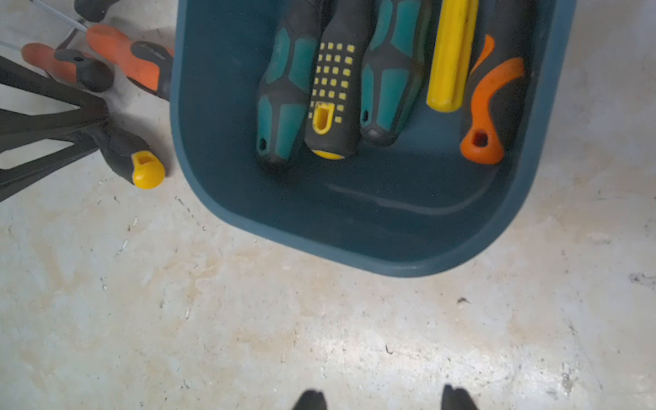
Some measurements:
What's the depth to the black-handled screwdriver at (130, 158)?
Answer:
Roughly 28 cm from the viewpoint.
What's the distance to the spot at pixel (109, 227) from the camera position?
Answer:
33 cm.
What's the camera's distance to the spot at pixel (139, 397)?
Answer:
The camera is 33 cm from the spot at pixel (139, 397).
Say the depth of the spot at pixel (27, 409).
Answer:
It's 41 cm away.
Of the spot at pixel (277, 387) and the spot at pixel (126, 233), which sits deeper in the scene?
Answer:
The spot at pixel (126, 233) is farther.
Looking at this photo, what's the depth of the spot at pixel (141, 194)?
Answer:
Around 31 cm.
